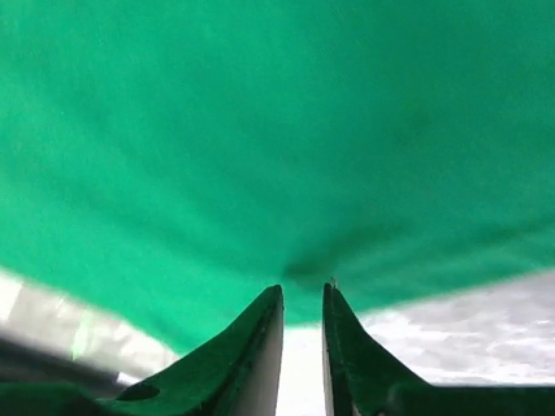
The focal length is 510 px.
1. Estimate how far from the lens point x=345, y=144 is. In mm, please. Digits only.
117
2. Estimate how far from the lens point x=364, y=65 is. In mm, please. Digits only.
100
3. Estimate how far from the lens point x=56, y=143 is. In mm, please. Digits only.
135
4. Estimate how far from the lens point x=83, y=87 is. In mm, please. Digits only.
118
